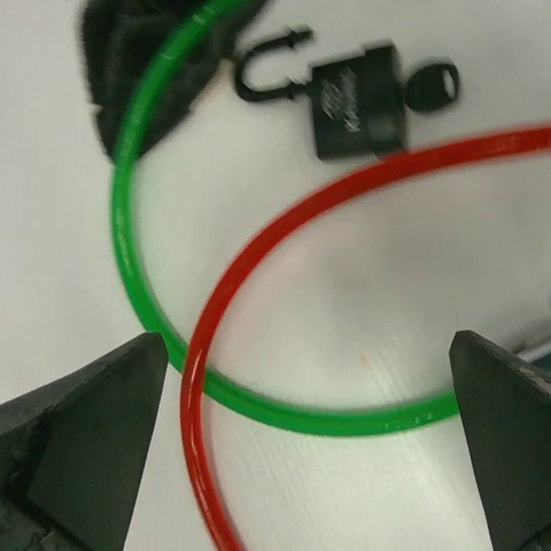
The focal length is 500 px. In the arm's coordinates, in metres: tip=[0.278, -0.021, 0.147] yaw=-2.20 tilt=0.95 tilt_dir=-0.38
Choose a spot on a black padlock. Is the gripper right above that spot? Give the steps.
Black padlock: at (355, 91)
Where the gripper would land: (389, 316)
Gap right in the picture ≈ -0.012 m
Gap up in the picture ≈ 0.119 m
Picture right, in the arm's axes = (cos(yaw), sin(yaw)) = (cos(-2.20), sin(-2.20)) = (-0.589, -0.808)
Picture up, in the arm's axes = (-sin(yaw), cos(yaw)) = (0.808, -0.589)
Move = gap right × picture right + gap up × picture up = -0.012 × (-0.589, -0.808) + 0.119 × (0.808, -0.589) = (0.103, -0.060) m
Target = tip + move = (0.278, -0.021) + (0.103, -0.060) = (0.381, -0.081) m
Distance to move = √(0.103² + (-0.060)²) = 0.119 m
Lined up (within 0.02 m)? 0.119 ≥ 0.02, so no
